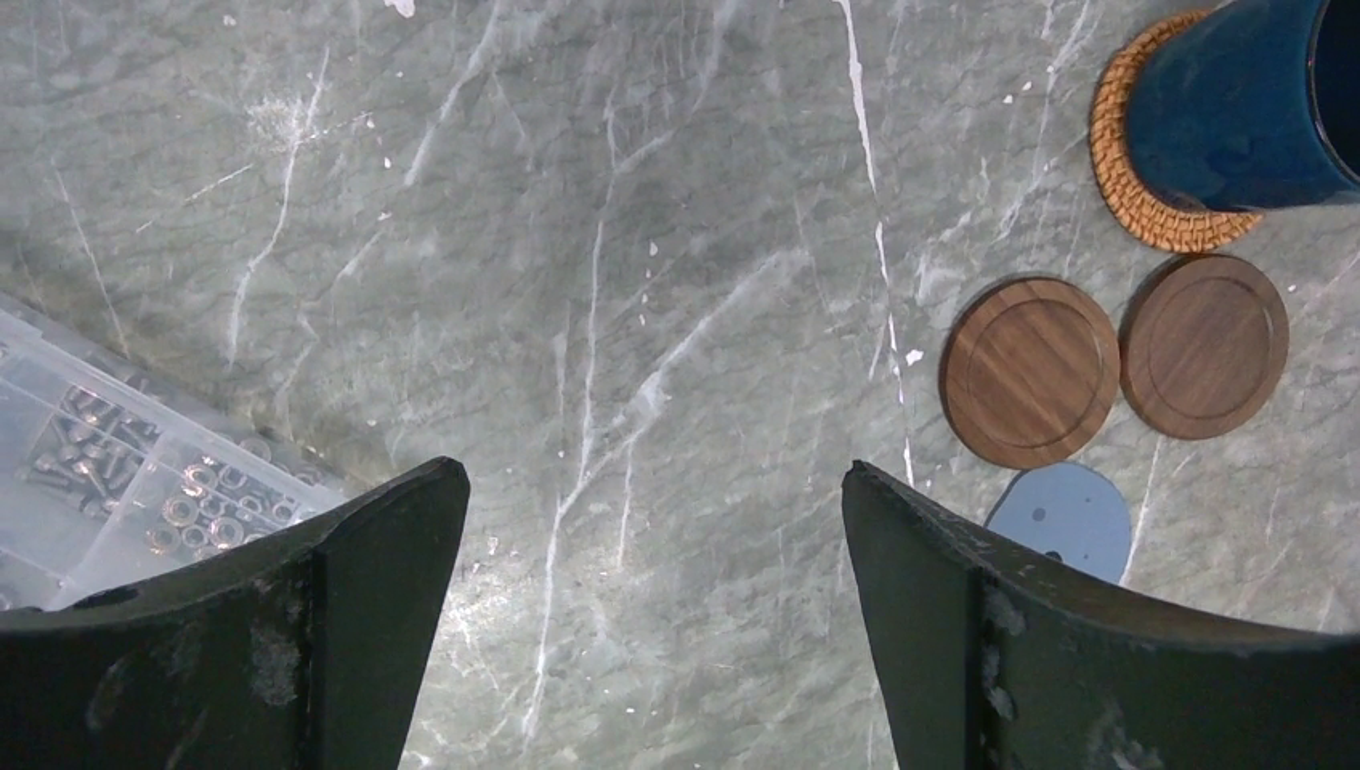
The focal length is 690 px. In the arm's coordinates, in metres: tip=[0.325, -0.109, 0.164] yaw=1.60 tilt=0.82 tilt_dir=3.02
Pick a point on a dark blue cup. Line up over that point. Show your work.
Dark blue cup: pixel (1243, 100)
Spot straight below the gripper: (608, 401)
Offset right in the image ≈ 0.225 m
Offset up in the image ≈ 0.115 m
Image right, in the arm's axes = (cos(yaw), sin(yaw)) = (cos(1.60), sin(1.60)) = (-0.029, 1.000)
Image up, in the arm's axes = (-sin(yaw), cos(yaw)) = (-1.000, -0.029)
Move = offset right × image right + offset up × image up = 0.225 × (-0.029, 1.000) + 0.115 × (-1.000, -0.029) = (-0.122, 0.222) m
New position = tip + move = (0.325, -0.109) + (-0.122, 0.222) = (0.203, 0.113) m
Distance to move = √((-0.122)² + 0.222²) = 0.253 m
Lined up before the move (within 0.02 m)? 0.253 ≥ 0.02, so no
